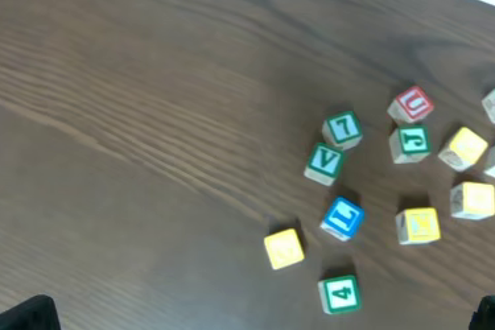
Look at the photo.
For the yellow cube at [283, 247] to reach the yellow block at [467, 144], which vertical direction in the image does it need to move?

Up.

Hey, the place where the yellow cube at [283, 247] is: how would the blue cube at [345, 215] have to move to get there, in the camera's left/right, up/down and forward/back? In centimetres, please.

Left by 6.0 centimeters, down by 2.9 centimeters and back by 0.9 centimeters.

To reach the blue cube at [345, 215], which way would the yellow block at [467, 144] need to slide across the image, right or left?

Left.

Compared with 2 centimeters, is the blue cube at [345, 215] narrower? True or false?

False.

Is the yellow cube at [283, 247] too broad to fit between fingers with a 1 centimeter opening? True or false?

True.

